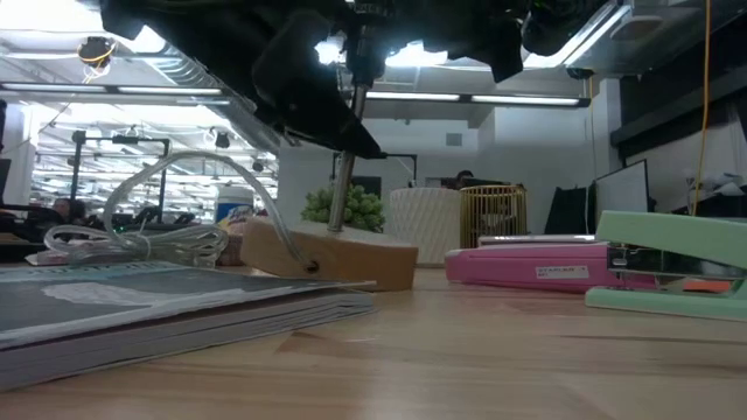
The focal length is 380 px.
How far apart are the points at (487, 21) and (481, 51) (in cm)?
8.7
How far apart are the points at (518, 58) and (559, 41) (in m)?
0.046
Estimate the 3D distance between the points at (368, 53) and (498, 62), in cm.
15.2
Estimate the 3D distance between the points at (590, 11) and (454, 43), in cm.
14.8
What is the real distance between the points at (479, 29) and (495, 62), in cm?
7.4
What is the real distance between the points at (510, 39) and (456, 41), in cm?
7.6
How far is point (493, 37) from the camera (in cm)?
39.5
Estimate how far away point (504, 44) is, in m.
0.412
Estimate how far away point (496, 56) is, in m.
0.425
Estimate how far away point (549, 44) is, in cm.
42.7
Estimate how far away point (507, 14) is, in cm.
31.1
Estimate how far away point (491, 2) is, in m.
0.328
